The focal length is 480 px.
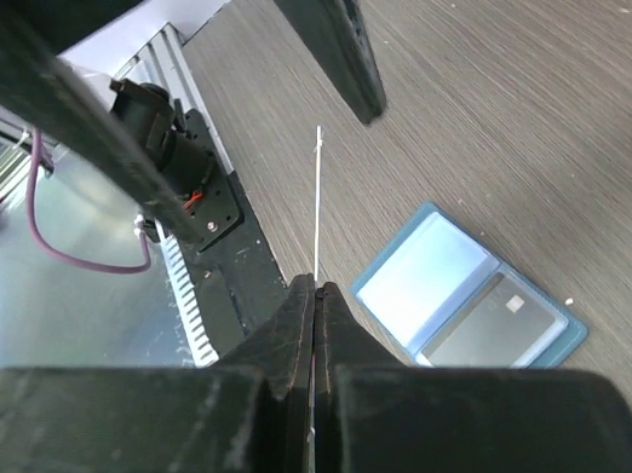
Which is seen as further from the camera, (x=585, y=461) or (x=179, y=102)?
(x=179, y=102)

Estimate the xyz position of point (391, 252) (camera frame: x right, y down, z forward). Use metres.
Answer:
(0.064, 0.013, 0.399)

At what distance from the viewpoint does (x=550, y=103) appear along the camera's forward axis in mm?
374

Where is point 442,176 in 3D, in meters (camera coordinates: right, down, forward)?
(0.109, -0.052, 0.404)

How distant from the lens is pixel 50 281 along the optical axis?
66.9cm

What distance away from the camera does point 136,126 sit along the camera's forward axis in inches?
17.67

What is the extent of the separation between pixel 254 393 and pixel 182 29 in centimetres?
76.5

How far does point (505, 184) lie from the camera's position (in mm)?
373

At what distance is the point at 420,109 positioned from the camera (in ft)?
1.43

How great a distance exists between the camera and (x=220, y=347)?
0.47 meters

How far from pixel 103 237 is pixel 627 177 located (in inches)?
23.31

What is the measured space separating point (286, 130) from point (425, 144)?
0.17 metres

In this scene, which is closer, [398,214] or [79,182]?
[398,214]

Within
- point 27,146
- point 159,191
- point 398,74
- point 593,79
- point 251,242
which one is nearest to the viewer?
point 159,191

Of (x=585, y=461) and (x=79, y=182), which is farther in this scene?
(x=79, y=182)

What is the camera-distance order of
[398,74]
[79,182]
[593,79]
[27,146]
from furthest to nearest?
1. [27,146]
2. [79,182]
3. [398,74]
4. [593,79]

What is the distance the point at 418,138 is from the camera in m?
0.43

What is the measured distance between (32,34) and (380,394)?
11.5cm

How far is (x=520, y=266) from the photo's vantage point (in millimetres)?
349

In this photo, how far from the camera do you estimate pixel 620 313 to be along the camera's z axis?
30.6 centimetres

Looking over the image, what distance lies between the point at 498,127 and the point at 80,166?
613mm

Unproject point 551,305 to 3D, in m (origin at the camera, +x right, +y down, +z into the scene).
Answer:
(0.161, 0.047, 0.320)

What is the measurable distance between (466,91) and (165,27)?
20.26 inches
